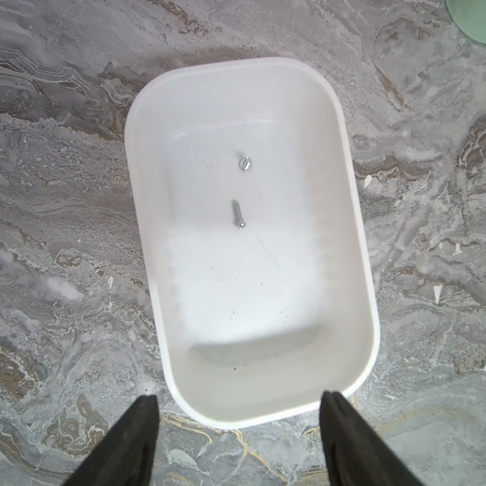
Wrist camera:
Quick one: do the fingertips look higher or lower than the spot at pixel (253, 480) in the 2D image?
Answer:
Higher.
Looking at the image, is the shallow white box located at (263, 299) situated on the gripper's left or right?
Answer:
Right.
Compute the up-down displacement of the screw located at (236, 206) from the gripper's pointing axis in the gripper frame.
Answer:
Up: 0.5 centimeters.
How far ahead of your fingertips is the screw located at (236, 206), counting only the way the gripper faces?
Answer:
18.1 centimeters.
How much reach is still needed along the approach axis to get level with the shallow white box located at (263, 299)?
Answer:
14.6 centimeters.
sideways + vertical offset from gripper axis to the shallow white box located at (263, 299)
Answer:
Right: 2.3 centimeters; down: 6.8 centimeters.
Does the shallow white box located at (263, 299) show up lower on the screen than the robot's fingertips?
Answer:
No.
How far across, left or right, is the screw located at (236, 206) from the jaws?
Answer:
Left: 0.3 centimeters.
